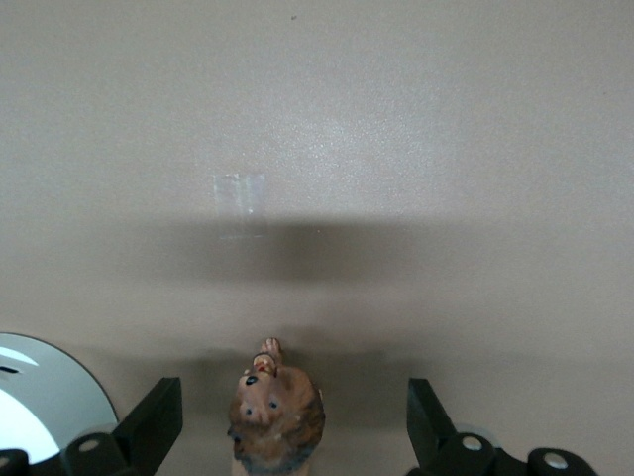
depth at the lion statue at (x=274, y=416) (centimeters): 12.4
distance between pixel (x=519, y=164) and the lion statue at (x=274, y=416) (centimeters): 15.3
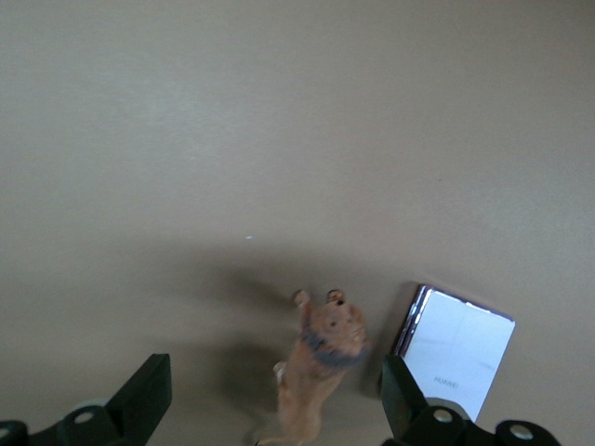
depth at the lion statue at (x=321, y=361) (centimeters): 17.5
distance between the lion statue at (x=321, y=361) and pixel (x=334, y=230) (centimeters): 9.3
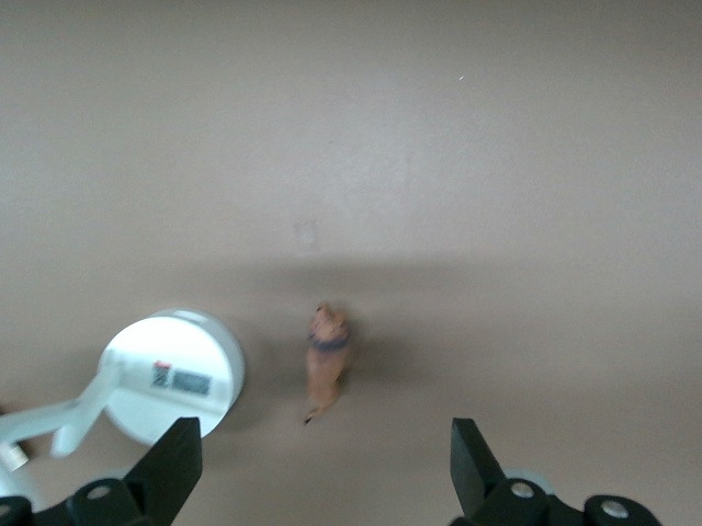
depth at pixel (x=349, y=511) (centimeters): 42.3
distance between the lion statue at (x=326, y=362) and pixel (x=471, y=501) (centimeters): 22.7
